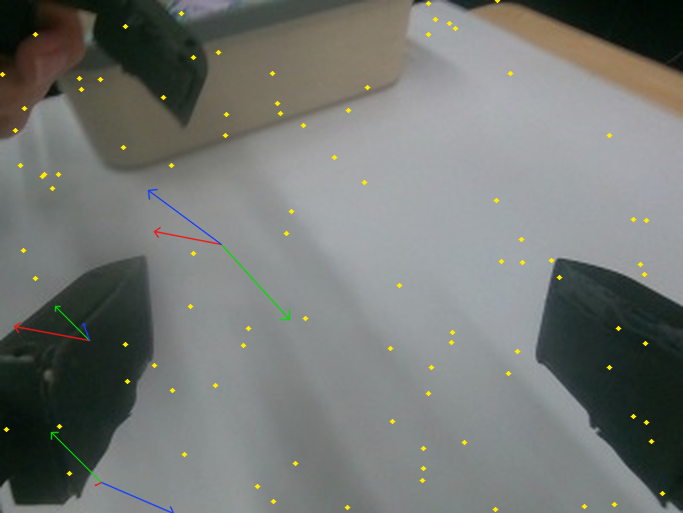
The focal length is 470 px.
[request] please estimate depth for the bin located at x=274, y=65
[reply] approx. 30.5cm
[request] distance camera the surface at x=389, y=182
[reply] approx. 29.7cm
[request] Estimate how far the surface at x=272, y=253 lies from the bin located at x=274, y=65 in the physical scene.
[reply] approx. 13.5cm
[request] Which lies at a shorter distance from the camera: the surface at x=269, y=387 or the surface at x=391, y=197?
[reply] the surface at x=269, y=387
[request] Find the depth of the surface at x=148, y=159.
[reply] approx. 30.4cm
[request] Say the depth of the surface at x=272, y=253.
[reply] approx. 25.7cm
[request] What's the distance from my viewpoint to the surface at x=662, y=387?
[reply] approx. 7.0cm
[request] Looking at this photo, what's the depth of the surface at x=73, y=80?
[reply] approx. 24.8cm
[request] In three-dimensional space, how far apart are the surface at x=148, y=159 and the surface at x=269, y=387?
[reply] approx. 18.8cm
